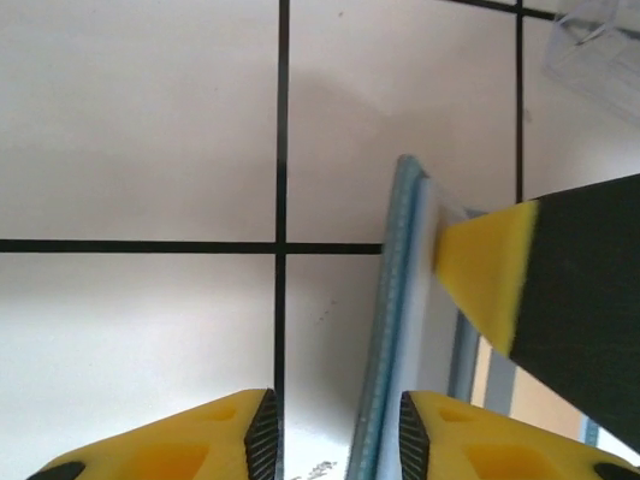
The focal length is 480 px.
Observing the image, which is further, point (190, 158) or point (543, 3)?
point (543, 3)

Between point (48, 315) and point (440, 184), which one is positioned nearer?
point (48, 315)

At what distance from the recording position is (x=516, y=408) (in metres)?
0.178

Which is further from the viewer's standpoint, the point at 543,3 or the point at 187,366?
the point at 543,3

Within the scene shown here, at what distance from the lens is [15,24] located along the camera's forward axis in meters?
0.143

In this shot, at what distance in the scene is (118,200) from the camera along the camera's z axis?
151 millimetres

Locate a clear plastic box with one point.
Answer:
[635,45]

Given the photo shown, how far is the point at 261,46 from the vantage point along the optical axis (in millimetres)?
164

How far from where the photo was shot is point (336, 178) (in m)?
0.171

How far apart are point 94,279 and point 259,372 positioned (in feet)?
0.200

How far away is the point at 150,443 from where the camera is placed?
7.1cm

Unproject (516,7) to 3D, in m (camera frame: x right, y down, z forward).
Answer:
(0.082, -0.097, 0.194)

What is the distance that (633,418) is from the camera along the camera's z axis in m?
0.081

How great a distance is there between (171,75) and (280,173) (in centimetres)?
4.8

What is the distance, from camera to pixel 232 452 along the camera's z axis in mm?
67

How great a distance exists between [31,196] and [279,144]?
0.078 meters

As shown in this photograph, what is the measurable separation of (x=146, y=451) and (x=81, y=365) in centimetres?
9.3

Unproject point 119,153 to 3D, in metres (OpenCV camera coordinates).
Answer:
(-0.063, -0.027, 0.151)
